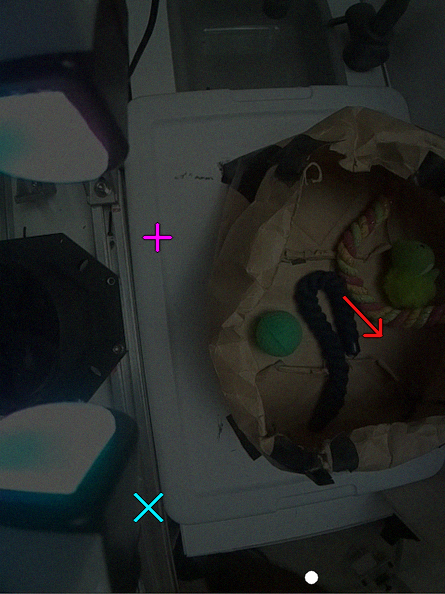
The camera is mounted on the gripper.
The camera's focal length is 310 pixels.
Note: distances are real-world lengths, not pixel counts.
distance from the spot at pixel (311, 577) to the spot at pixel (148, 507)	19.8 centimeters.
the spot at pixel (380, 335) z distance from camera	30.2 centimeters.
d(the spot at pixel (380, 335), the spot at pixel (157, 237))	24.2 centimeters.
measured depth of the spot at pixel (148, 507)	28.7 centimeters.
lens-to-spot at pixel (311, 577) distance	29.8 centimeters.
